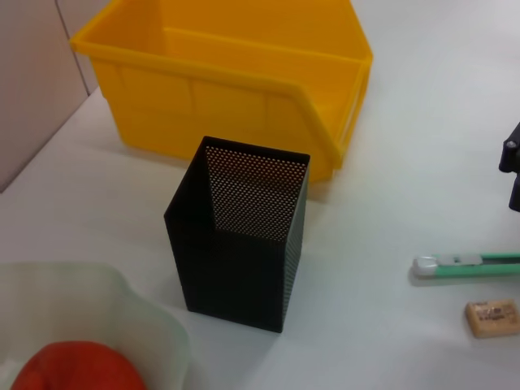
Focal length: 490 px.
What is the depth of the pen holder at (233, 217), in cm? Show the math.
True size: about 12.3 cm
Opposite edges: (217, 316), (249, 145)
Apparent size = sqrt((249 - 217)^2 + (316 - 145)^2) = 174 px
Depth = focal length * true size / apparent size = 490 * 12.3 / 174 = 34.6 cm
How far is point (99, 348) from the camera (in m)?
0.299
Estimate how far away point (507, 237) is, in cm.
39.7
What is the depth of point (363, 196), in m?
0.429
